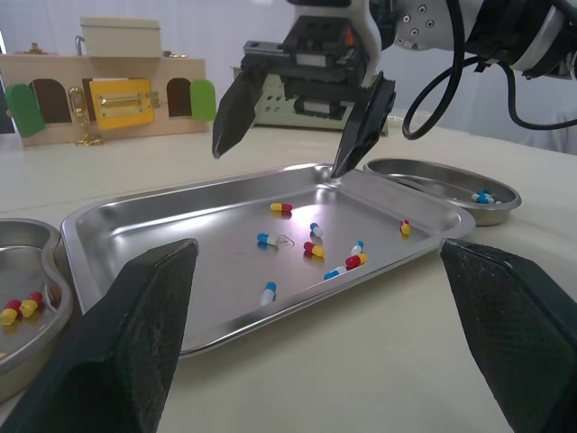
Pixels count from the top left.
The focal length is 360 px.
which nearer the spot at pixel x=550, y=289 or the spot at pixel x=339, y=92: spot at pixel x=550, y=289
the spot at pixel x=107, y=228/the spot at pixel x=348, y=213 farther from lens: spot at pixel x=348, y=213
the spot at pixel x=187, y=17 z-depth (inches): 34.9
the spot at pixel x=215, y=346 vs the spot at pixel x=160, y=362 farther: spot at pixel x=215, y=346
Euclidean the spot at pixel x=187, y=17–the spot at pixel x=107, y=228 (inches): 31.1
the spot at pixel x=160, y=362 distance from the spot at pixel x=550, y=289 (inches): 3.1
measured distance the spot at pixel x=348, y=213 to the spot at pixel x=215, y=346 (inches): 8.8
